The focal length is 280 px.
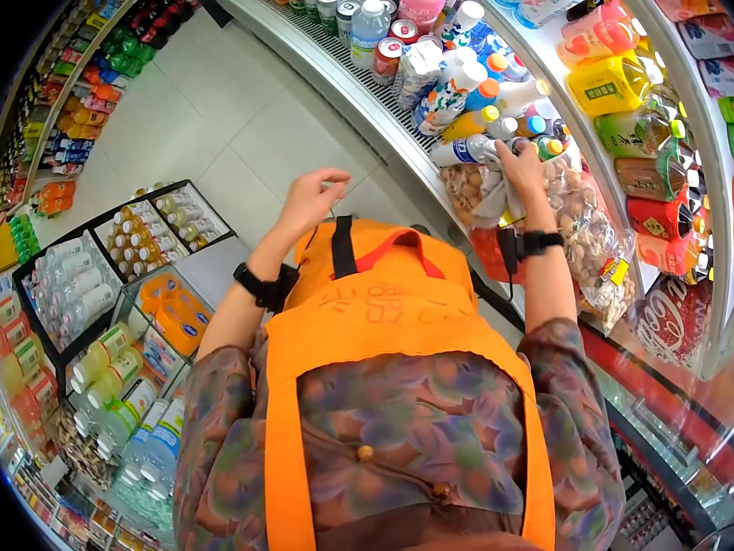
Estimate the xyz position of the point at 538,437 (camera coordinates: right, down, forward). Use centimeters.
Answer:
(11.8, 11.4, 14.7)

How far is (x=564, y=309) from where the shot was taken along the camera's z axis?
0.966 ft

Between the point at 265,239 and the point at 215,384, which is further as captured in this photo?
the point at 265,239

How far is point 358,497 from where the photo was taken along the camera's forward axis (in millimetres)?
118

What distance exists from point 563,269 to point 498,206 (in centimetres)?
17.2

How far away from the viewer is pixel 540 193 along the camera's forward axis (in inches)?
13.29

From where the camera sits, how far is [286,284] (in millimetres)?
391

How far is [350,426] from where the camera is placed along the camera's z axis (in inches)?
5.83

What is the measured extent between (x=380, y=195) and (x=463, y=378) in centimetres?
104.7

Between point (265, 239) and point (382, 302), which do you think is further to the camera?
point (265, 239)

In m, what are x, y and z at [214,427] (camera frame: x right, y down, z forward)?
(-0.126, 0.120, 0.180)

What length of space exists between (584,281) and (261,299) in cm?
59.2

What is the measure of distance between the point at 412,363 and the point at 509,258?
27.1cm

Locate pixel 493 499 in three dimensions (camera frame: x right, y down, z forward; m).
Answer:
(0.068, 0.128, 0.110)

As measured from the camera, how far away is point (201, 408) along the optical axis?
0.221 metres

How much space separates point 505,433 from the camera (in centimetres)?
15.1

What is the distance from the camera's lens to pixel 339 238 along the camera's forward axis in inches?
16.89

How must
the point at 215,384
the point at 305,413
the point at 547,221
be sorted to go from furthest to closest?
1. the point at 547,221
2. the point at 215,384
3. the point at 305,413

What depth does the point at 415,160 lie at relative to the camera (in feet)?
2.054

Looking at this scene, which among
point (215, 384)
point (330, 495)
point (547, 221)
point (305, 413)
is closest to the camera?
point (330, 495)

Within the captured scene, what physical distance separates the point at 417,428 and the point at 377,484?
0.041 meters

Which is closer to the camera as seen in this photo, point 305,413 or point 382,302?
point 305,413

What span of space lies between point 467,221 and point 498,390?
1.688 feet
